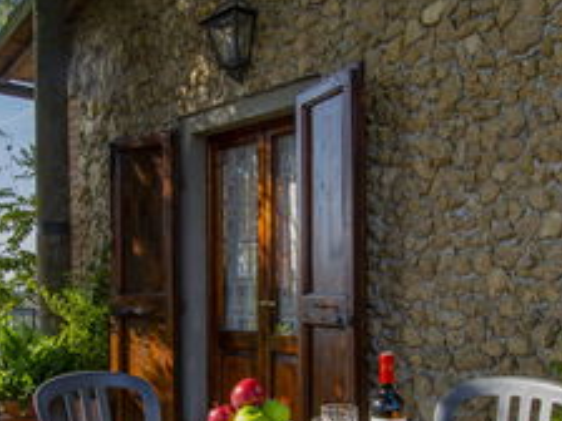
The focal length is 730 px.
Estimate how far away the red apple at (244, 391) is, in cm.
196.8
